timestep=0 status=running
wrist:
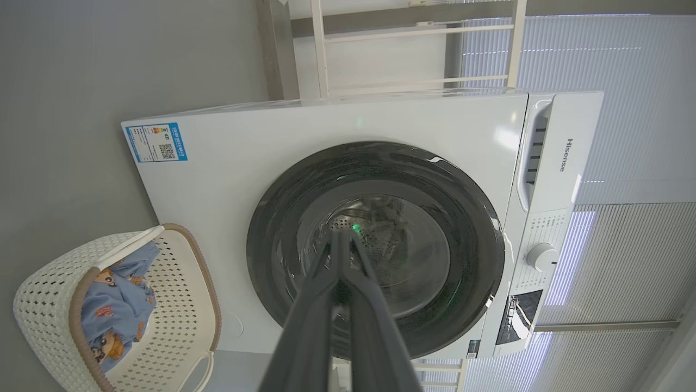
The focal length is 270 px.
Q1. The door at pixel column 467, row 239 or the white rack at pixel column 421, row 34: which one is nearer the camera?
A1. door

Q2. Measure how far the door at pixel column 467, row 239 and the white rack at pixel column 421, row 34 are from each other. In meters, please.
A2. 0.739

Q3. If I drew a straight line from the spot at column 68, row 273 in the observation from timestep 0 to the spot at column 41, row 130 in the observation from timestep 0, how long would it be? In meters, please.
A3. 0.202

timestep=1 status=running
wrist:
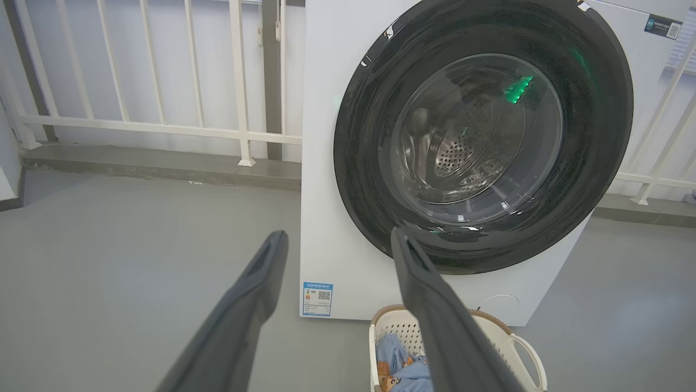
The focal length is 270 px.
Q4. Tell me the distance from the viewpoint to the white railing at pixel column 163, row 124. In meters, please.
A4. 1.166

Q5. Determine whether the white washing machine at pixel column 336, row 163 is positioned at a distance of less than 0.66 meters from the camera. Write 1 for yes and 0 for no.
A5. 1

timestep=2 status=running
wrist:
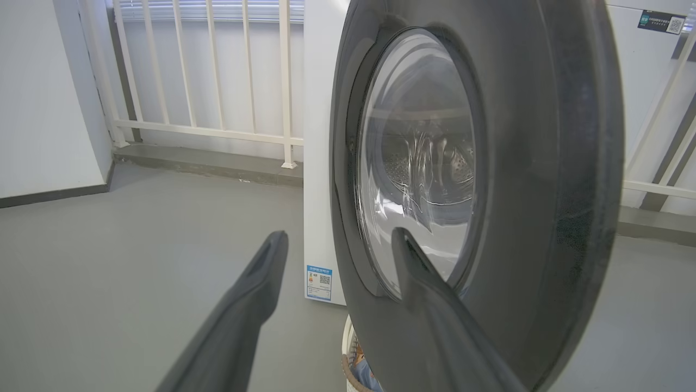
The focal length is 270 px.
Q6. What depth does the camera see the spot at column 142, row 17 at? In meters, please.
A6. 1.239

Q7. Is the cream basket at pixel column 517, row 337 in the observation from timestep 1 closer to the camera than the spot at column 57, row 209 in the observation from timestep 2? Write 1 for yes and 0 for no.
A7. 1

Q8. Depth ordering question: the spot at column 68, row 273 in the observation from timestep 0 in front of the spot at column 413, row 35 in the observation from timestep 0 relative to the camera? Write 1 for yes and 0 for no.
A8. 1

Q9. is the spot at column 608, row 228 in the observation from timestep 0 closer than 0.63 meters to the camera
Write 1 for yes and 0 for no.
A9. 0

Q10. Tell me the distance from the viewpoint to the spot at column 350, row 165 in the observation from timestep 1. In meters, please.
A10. 0.428

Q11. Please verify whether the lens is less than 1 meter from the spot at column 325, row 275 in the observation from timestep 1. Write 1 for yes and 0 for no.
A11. 1

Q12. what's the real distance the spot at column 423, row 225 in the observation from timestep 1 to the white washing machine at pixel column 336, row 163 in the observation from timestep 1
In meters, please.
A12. 0.196

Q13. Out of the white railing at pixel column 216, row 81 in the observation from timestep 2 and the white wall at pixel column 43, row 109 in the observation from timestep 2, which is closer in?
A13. white wall

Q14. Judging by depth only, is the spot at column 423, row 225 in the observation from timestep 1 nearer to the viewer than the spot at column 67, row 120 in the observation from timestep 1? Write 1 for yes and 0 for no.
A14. 1

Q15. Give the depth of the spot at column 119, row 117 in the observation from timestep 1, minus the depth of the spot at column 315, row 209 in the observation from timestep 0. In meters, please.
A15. 0.705

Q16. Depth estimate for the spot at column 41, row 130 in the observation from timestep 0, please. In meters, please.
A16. 0.353

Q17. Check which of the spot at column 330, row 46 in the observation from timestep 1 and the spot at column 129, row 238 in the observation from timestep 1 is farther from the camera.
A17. spot at column 129, row 238 in the observation from timestep 1

